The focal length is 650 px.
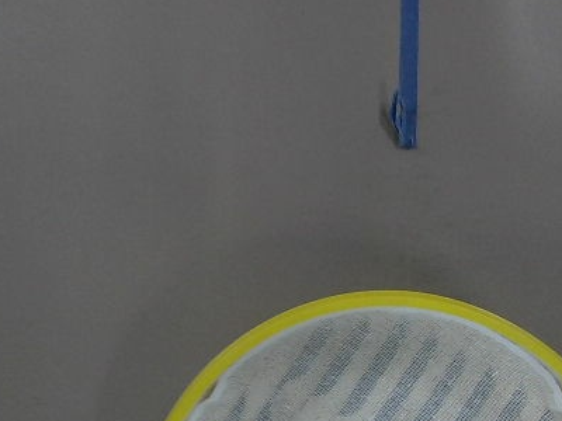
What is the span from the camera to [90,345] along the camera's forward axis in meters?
0.349

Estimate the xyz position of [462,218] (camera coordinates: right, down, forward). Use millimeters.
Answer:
(95, 4, 340)

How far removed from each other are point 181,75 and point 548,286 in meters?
0.227

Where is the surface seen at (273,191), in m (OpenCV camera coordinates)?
(-0.004, -0.010, 0.353)

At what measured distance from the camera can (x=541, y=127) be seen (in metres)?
0.344

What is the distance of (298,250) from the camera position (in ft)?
1.137

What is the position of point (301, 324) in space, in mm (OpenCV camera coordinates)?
(9, 52, 296)

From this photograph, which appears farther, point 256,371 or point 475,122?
point 475,122

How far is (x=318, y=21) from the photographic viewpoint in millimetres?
365

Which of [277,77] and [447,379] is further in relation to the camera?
[277,77]

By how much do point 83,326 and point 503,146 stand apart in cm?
24.3

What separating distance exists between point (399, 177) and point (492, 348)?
0.335 ft

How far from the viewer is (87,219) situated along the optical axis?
1.185 feet

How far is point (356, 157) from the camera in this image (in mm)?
351

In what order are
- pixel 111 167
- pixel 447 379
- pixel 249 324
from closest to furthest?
pixel 447 379 → pixel 249 324 → pixel 111 167

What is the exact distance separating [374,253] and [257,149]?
0.085 meters

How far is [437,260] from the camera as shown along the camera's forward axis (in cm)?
33.8

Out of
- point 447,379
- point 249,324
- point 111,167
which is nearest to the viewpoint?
point 447,379

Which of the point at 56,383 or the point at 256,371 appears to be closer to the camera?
the point at 256,371

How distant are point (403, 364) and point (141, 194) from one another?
16.7 cm

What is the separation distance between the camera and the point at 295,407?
0.309m

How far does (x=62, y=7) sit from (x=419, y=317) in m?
0.264

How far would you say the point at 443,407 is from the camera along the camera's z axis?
303 mm
